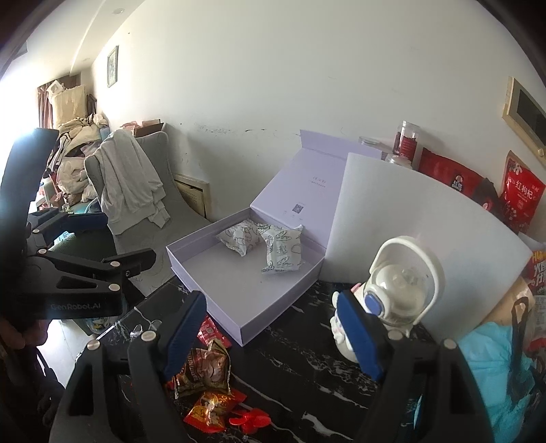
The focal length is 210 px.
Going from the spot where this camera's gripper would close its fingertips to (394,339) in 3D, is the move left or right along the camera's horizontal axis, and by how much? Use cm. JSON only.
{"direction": "right", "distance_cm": 5.1}

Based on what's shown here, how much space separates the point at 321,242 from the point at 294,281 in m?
0.09

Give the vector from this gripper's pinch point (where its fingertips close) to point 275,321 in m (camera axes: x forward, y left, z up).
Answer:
(0.193, -0.006, -0.103)

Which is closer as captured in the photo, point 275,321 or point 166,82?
point 275,321

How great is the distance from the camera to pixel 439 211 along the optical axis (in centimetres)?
23.4

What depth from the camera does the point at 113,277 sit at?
0.10 meters

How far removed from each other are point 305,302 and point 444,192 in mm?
292

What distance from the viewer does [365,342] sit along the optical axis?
0.07 m

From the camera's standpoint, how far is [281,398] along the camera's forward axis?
21.9 centimetres

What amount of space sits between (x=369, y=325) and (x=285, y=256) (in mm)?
300

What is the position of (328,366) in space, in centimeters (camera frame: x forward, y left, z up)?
(25.9, -8.4, -19.3)

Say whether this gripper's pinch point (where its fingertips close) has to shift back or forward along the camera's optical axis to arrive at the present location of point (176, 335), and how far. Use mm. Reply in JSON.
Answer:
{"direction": "back", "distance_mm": 56}

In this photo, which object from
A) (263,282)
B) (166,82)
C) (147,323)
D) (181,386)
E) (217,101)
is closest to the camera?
(181,386)

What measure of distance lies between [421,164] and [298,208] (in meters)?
0.35

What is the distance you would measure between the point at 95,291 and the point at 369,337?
0.14m

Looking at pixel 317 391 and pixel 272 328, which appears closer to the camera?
pixel 317 391

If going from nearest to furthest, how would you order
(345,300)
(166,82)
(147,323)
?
(345,300), (147,323), (166,82)

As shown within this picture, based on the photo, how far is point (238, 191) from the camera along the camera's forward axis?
87.1 cm

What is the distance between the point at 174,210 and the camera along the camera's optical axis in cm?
94.0

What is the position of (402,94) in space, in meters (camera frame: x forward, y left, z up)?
(0.366, -0.335, 0.364)

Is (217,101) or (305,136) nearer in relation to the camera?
(305,136)

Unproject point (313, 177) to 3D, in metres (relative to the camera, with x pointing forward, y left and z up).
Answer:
(0.469, -0.098, 0.138)

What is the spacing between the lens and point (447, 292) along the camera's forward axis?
9.71 inches

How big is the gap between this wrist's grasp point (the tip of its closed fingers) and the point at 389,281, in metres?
0.14

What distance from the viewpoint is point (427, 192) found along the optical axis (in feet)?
0.77

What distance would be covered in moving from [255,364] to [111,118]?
228.8 centimetres

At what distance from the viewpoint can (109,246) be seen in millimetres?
739
